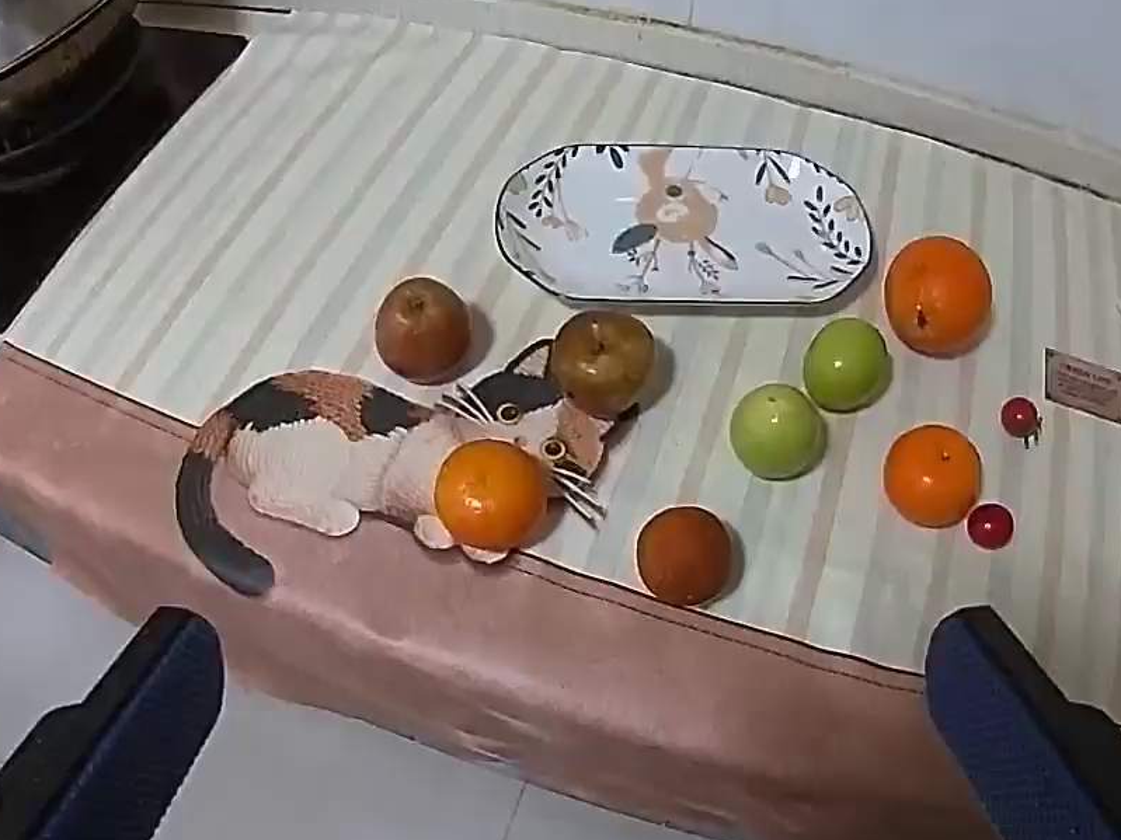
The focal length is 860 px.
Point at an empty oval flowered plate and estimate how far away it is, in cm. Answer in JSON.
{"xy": [685, 225], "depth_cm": 64.2}
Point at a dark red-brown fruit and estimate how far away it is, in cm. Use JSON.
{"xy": [685, 557], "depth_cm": 45.5}
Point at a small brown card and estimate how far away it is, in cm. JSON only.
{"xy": [1088, 382], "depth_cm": 56.8}
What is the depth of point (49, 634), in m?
1.217
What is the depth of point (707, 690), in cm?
45.2
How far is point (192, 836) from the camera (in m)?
1.045
